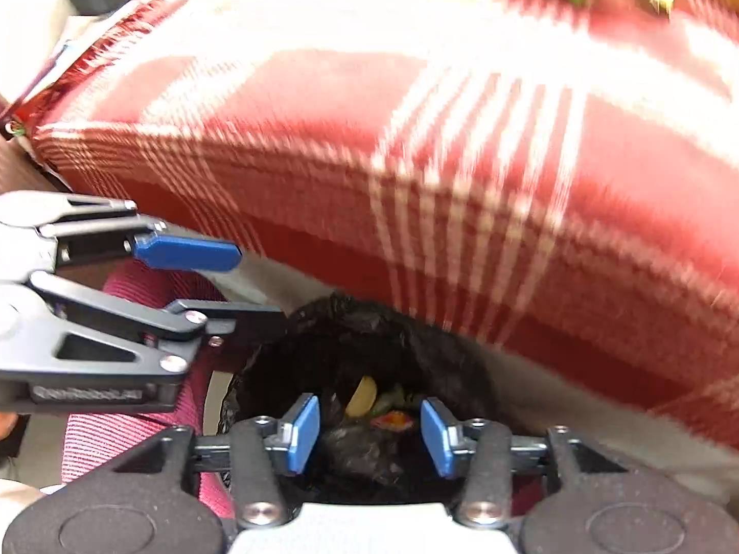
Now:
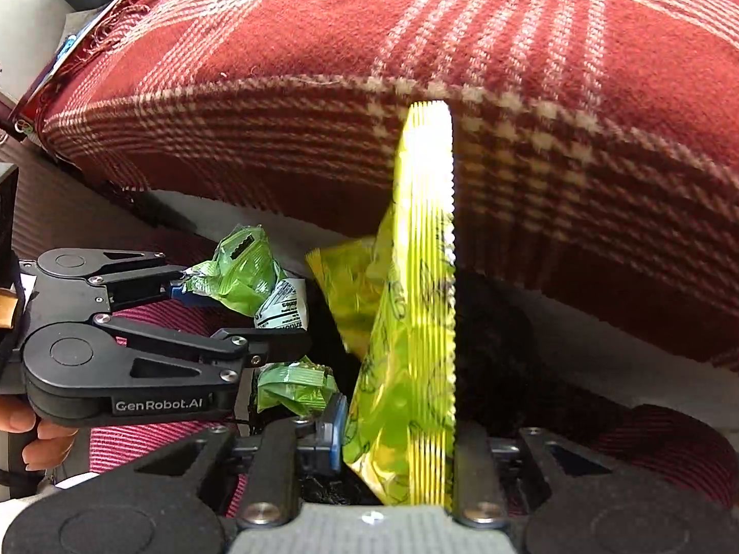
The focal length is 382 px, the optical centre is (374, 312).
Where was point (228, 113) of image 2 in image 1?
[234, 163]
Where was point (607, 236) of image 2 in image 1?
[563, 308]
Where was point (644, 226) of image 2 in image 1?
[595, 302]
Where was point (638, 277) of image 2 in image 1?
[587, 342]
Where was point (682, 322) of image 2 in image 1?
[625, 380]
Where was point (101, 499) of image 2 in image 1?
on the gripper
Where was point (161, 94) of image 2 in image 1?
[168, 131]
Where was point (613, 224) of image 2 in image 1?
[568, 299]
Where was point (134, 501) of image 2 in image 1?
on the gripper
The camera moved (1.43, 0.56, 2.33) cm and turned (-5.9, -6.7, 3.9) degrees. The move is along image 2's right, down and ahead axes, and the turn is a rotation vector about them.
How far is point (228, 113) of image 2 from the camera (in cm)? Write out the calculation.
Same point in image 1: (234, 163)
Lens distortion: too large to triangulate
Depth by eye ~ 17.8 cm
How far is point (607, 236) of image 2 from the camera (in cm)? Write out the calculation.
Same point in image 1: (563, 308)
Lens distortion: too large to triangulate
Depth by eye ~ 13.3 cm
